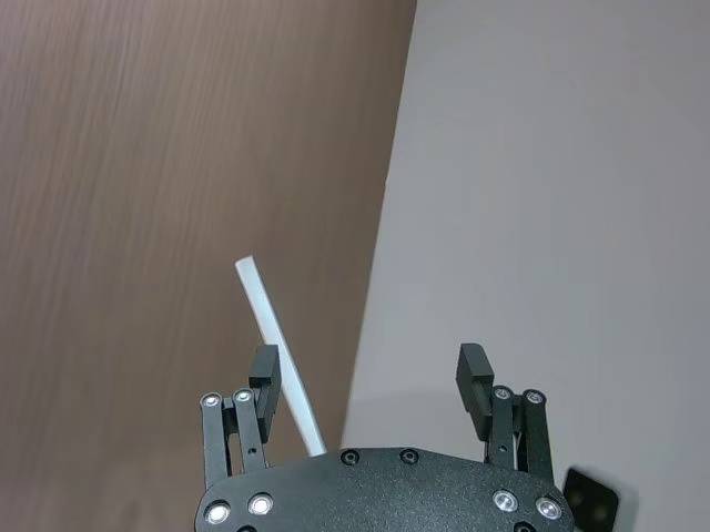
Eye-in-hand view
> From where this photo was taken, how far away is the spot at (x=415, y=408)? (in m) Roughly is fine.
0.65
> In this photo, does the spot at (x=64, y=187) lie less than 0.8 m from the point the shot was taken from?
yes
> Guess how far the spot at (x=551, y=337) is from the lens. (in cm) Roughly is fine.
53
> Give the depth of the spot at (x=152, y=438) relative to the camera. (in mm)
435
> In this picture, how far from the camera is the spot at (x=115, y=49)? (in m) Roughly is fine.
0.36
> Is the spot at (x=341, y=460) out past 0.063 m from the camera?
yes
